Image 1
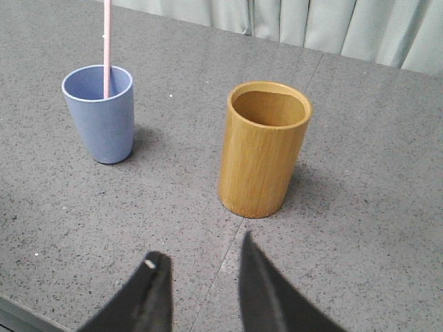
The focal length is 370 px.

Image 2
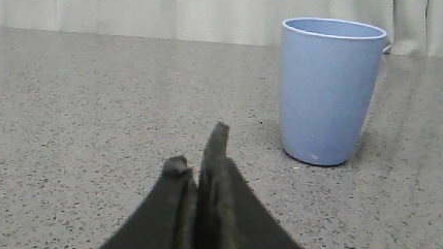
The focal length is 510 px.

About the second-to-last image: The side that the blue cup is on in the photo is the left.
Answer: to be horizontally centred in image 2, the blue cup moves left.
